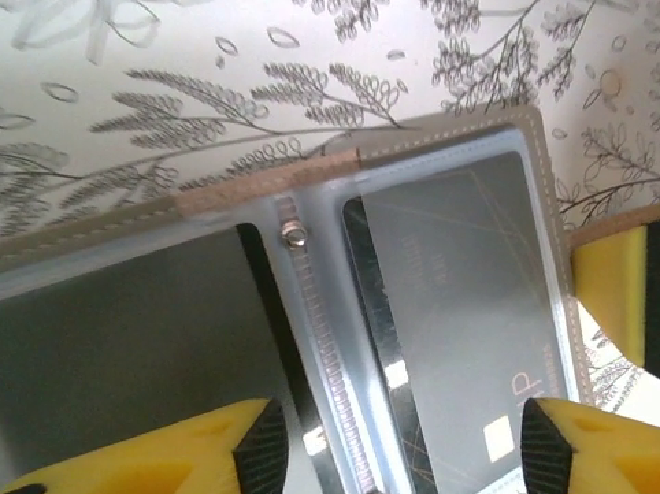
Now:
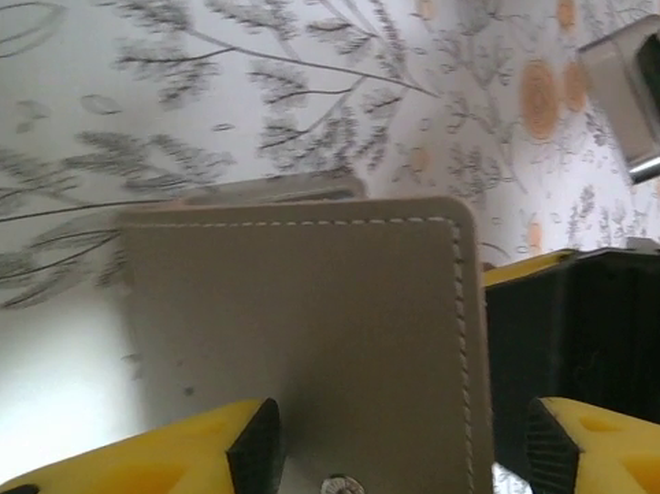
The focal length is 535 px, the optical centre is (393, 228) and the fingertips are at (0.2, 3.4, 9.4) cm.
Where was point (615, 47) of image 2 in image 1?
out of view
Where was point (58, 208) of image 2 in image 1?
[252, 135]
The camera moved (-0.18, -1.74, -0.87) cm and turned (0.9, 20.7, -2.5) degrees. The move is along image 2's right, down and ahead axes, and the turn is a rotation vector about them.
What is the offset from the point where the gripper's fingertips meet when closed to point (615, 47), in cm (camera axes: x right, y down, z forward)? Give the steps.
Same point in image 1: out of view, so can't triangulate
Estimated depth ≈ 13.5 cm
Right of the camera = (x - centre x) × depth / focal length = (615 - 393) × 13.5 / 535 = 5.6 cm
Down from the camera = (y - centre y) × depth / focal length = (47 - 228) × 13.5 / 535 = -4.6 cm
Offset = (right, down, depth) - fingertips = (5.6, -4.6, 13.5) - (0.2, 3.4, 9.4) = (5.4, -8.0, 4.1) cm
Is that point where the fingertips would close? no
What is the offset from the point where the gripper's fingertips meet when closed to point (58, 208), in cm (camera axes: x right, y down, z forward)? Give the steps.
Same point in image 1: (252, 135)
Lens distortion: small
Corrected for the turn = (252, 135) rotated by (-0.9, -20.7, 2.5) degrees = (18, 115)
Disparity in y = 115 - 208 = -93 px
Pixels from centre = 115 - 228 = -113 px
Depth = (focal length × move down - pixels from centre × move ahead) / disparity = (535 × (-1.74) - (-113) × (-0.87)) / (-93) = (-930.9 - 98.31) / (-93) = -1029.21 / (-93) = 11.1 cm
Right of the camera = (x - centre x) × depth / focal length = (58 - 393) × 11.1 / 535 = -7.0 cm
Down from the camera = (y - centre y) × depth / focal length = (208 - 228) × 11.1 / 535 = -0.4 cm
Offset = (right, down, depth) - fingertips = (-7.0, -0.4, 11.1) - (0.2, 3.4, 9.4) = (-7.2, -3.8, 1.7) cm
Is that point where the fingertips would close? no
